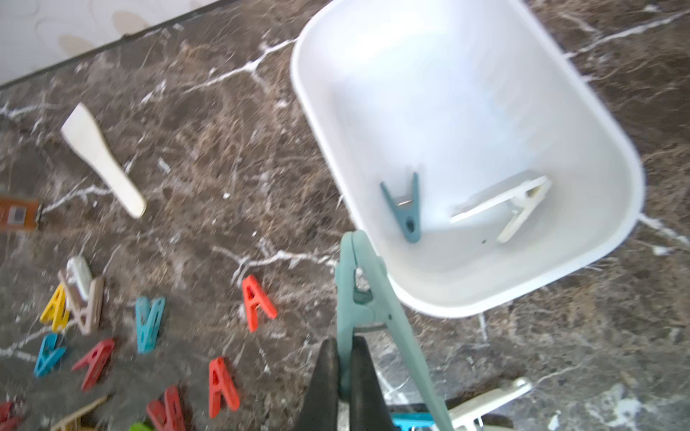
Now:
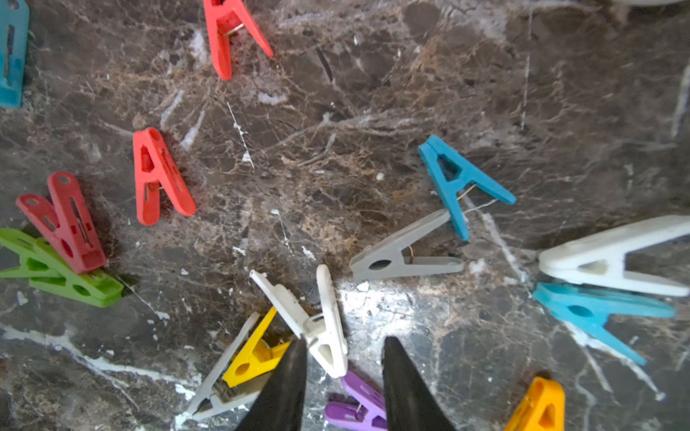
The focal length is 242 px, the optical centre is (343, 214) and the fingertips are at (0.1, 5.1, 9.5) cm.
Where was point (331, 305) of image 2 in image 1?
out of view
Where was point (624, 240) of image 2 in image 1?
[473, 410]
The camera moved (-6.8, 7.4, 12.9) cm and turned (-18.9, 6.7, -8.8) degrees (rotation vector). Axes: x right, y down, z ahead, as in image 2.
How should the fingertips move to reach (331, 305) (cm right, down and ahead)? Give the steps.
In image 1: out of view, so can't triangulate
Depth ≈ 13.3 cm
Right of the camera ≈ -0.6 cm
Down from the camera ≈ 4.7 cm
From the fingertips = (right, down, depth) - fingertips = (-0.6, 4.7, 13.3) - (0.1, 5.1, 9.5) = (-0.7, -0.4, 3.8) cm
Between the fingers? no
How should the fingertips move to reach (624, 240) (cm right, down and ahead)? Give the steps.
In image 1: (473, 410)
Lens distortion: small
With the camera's turn undone = (473, 410) rotated by (18.9, -6.7, 8.8) degrees = (401, 309)
Disparity in x = 401 - 624 = -223 px
Pixels from centre = 401 - 343 = 58 px
Depth = (focal length × move right - pixels from centre × move ahead) / disparity = (242 × (-6.8) - 58 × 12.9) / (-223) = (-1645.6 - 748.2) / (-223) = -2393.8 / (-223) = 10.7 cm
Right of the camera = (x - centre x) × depth / focal length = (624 - 343) × 10.7 / 242 = 12.4 cm
Down from the camera = (y - centre y) × depth / focal length = (240 - 214) × 10.7 / 242 = 1.1 cm
From the fingertips = (right, down, depth) - fingertips = (12.4, 1.1, 10.7) - (0.1, 5.1, 9.5) = (12.3, -4.0, 1.2) cm
Between the fingers? no
